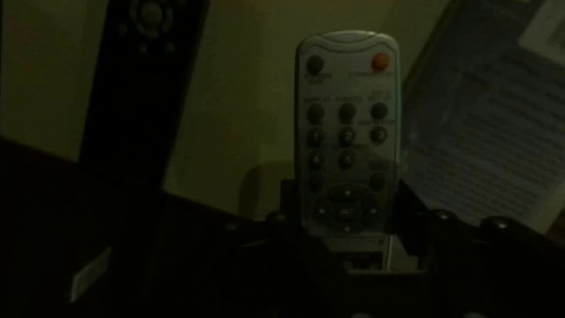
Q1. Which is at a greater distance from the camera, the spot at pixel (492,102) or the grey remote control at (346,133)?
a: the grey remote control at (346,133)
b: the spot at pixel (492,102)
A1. b

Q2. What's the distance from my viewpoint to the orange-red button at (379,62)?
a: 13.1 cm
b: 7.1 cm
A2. a

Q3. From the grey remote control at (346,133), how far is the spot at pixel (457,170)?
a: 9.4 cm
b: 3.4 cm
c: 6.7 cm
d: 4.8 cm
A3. a

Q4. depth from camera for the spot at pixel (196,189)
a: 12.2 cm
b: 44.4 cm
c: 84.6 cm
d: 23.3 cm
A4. d

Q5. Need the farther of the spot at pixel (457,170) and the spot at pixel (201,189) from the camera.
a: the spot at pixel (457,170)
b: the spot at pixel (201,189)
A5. b

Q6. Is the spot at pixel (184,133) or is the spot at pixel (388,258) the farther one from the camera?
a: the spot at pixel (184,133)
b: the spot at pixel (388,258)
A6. a

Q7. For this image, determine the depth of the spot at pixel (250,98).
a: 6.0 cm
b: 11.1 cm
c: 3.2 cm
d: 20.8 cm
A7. d

